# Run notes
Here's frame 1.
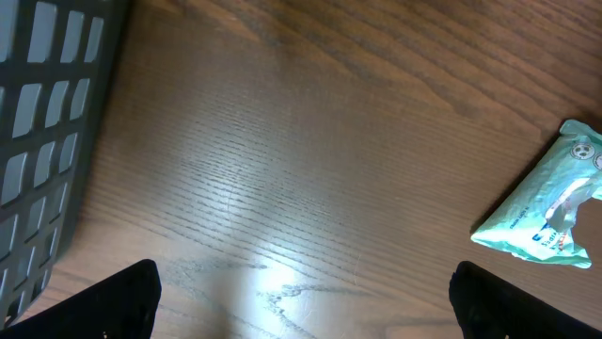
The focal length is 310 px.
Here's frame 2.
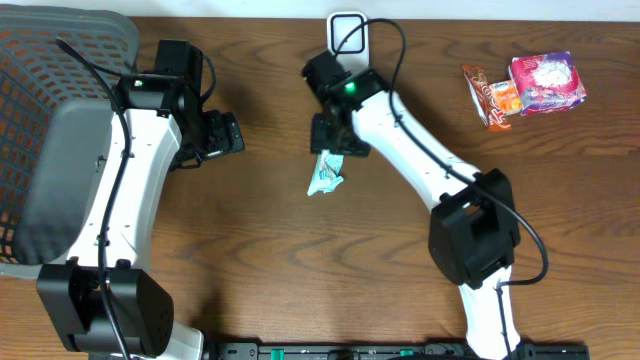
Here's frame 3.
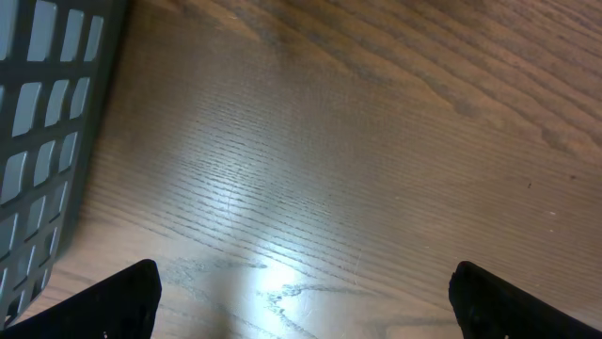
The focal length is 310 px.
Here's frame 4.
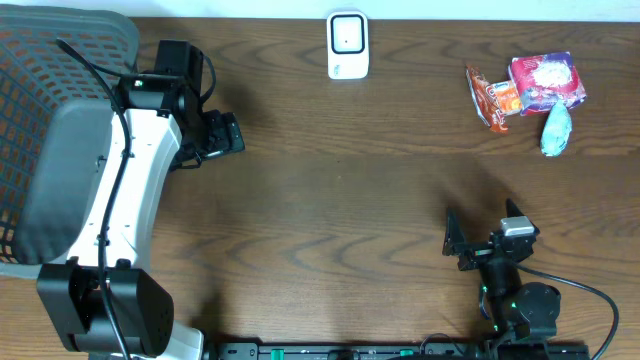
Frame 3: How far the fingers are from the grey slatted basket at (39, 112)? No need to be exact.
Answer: 15 cm
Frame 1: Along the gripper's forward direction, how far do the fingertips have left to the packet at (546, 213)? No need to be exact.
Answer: 13 cm
